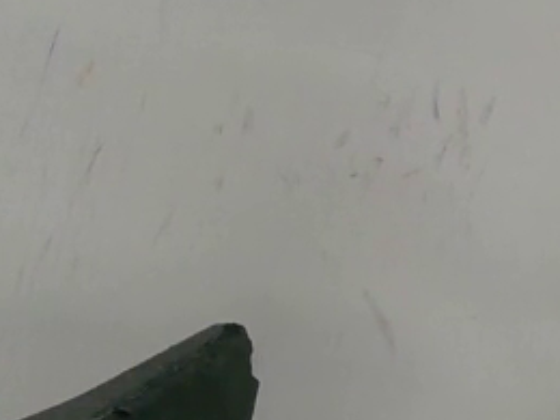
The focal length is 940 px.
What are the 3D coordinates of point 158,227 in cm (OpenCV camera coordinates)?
(-4.3, 0.7, 37.2)

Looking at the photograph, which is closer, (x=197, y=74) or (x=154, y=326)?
(x=154, y=326)

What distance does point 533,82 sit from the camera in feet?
1.201

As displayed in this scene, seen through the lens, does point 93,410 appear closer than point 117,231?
Yes

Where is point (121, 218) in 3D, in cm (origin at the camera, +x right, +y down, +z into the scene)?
(-5.7, 0.4, 37.5)

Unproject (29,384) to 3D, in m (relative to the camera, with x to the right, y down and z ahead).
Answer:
(-0.086, 0.063, 0.361)

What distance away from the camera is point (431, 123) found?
0.368 m

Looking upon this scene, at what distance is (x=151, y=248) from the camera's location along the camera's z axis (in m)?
0.370

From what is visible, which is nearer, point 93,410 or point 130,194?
point 93,410

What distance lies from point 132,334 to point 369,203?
0.324 ft

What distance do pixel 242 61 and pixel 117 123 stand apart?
0.054m

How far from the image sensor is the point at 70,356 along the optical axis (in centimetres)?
36.2

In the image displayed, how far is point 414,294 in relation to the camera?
34.7 cm

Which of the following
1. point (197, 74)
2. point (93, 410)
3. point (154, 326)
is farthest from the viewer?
point (197, 74)

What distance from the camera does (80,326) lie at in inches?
14.35

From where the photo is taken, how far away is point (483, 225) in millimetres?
351

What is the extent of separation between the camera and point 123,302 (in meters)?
0.365

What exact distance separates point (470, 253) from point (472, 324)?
0.028m

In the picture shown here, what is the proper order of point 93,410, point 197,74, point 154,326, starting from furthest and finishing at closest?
1. point 197,74
2. point 154,326
3. point 93,410

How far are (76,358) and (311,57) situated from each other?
14.5 cm

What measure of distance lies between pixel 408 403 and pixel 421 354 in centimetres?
1.9

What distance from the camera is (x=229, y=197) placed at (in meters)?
0.372

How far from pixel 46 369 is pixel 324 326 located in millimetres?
99
